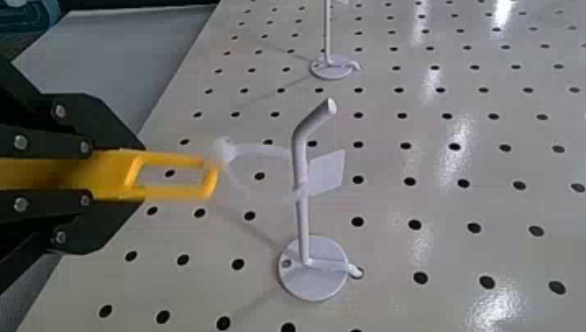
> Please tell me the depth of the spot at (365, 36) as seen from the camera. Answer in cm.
About 31.6 centimetres.
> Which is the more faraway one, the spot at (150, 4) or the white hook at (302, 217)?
It would be the spot at (150, 4).
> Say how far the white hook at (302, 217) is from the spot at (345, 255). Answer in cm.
approx 4.8 centimetres
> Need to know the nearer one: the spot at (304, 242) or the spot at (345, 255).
That's the spot at (304, 242).
